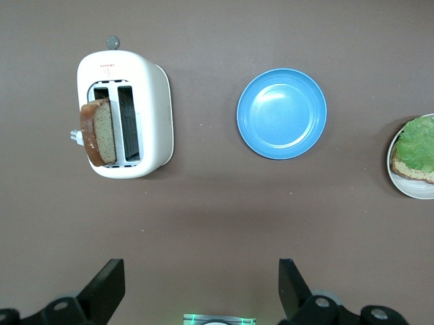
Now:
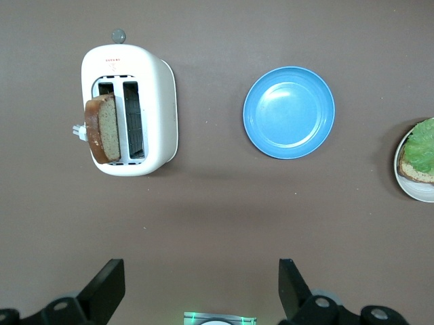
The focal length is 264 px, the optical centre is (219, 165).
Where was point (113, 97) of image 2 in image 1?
[108, 101]
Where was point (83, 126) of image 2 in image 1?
[80, 130]
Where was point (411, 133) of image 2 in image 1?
[402, 131]
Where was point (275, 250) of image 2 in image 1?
[273, 251]
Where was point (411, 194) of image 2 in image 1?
[405, 191]
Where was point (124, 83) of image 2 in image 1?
[119, 88]
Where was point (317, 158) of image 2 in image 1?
[311, 157]
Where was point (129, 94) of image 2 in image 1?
[124, 98]
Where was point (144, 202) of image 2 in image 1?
[141, 204]
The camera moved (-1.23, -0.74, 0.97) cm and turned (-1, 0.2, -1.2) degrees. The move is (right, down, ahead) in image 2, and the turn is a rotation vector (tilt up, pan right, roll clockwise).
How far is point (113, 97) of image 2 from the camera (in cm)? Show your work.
In image 1: (108, 101)
Lens distortion: small
Corrected for the turn = (108, 101) rotated by (1, -0.2, 1.2) degrees = (108, 94)
Shift in x = 108 - 113 = -5 px, too small to triangulate
Depth by eye: about 43.5 cm
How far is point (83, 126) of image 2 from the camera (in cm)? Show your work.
In image 1: (80, 130)
Lens distortion: small
Corrected for the turn = (80, 130) rotated by (1, -0.2, 1.2) degrees = (79, 122)
Shift in x = 79 - 83 = -4 px, too small to triangulate
Depth by eye: about 58.7 cm
